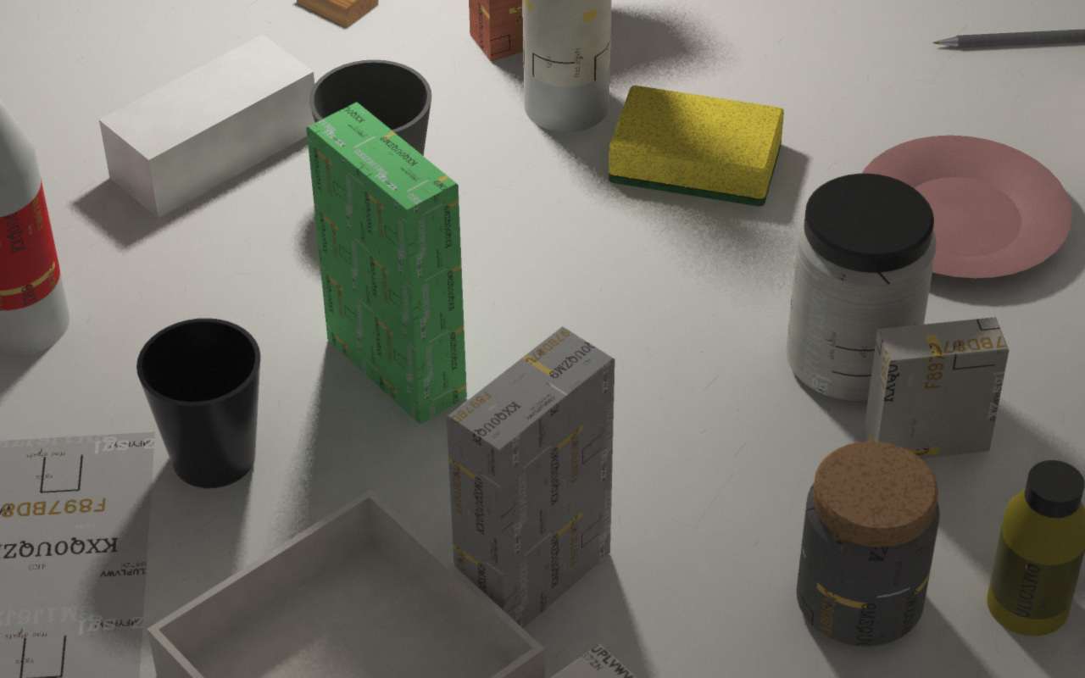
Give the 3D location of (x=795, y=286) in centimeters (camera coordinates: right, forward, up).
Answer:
(15.2, 137.7, 3.2)

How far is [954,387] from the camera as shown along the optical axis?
1.33 meters

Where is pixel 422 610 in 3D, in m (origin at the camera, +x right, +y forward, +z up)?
(-0.068, 1.287, -0.153)

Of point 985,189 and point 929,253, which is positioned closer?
point 929,253

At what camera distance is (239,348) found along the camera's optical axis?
1343 millimetres

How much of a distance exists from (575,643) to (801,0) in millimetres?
623

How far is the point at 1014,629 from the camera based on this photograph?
4.188ft

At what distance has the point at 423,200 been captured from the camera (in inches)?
50.27

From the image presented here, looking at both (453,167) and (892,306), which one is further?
(453,167)

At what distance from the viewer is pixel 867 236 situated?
133.0 centimetres

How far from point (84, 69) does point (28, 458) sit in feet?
1.24

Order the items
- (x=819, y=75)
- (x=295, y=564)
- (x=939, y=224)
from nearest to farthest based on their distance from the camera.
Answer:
1. (x=295, y=564)
2. (x=939, y=224)
3. (x=819, y=75)

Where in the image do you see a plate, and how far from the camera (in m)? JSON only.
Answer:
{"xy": [982, 202], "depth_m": 1.530}

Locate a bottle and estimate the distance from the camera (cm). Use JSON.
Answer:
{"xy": [1039, 552], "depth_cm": 122.7}

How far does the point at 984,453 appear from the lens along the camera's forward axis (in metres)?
1.37

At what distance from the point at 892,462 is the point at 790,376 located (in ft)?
0.64

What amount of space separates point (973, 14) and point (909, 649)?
0.59 m

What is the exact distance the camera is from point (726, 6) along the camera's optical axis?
1694 millimetres

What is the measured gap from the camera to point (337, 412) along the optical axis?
4.598 ft
